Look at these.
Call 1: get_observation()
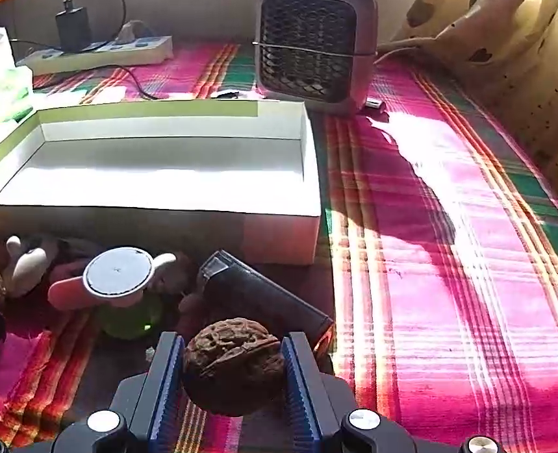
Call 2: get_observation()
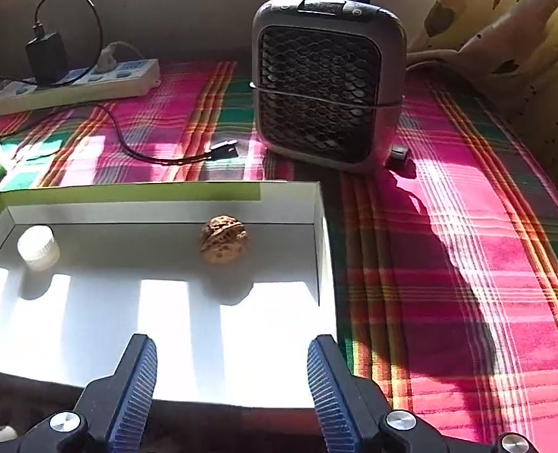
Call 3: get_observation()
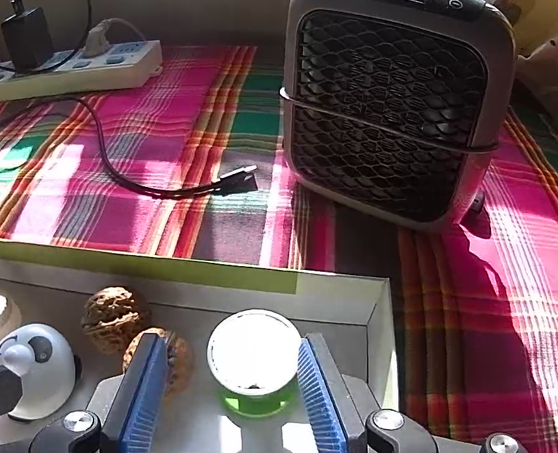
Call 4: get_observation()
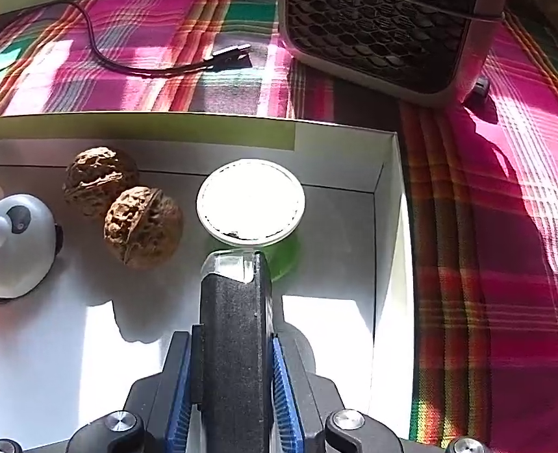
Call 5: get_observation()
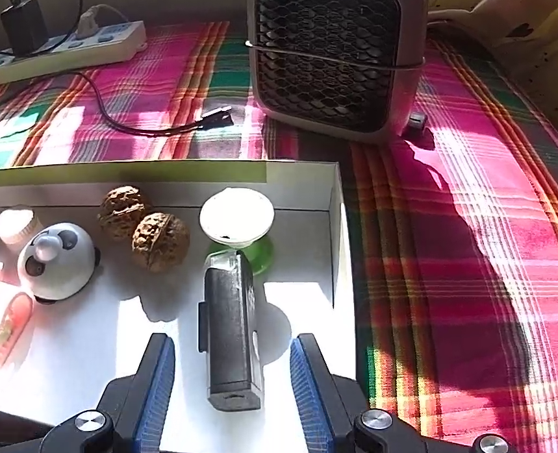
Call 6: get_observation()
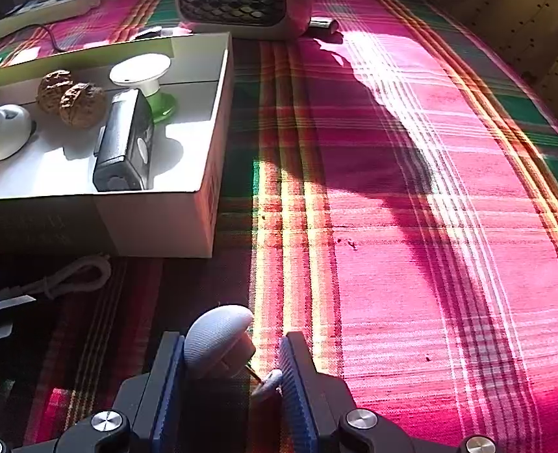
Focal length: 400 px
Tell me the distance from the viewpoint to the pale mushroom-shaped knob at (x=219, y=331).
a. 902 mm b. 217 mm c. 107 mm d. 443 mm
c.
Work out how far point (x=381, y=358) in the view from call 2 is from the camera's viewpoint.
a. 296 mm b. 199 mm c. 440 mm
b.
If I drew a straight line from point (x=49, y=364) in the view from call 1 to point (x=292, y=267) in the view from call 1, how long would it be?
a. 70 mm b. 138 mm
b.
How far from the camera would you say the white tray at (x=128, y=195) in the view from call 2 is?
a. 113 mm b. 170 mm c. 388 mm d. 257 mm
d.
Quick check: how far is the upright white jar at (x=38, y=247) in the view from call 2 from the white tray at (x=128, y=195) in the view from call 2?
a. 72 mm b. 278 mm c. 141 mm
a.
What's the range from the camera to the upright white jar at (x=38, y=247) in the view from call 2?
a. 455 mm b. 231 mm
b.
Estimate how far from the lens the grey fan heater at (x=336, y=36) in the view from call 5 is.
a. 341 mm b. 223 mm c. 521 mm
b.
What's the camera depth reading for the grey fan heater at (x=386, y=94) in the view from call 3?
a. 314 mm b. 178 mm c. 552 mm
b.
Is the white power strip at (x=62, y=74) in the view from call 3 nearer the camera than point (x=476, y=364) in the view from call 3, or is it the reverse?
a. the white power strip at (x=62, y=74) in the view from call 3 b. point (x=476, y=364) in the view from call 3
b.
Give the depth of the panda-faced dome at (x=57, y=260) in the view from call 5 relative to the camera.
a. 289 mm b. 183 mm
b.
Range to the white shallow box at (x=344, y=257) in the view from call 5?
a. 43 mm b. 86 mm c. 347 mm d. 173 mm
d.
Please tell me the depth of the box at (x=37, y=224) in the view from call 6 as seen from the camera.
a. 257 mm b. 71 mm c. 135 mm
c.
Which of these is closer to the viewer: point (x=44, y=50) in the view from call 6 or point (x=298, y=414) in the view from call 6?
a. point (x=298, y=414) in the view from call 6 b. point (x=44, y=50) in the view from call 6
a.
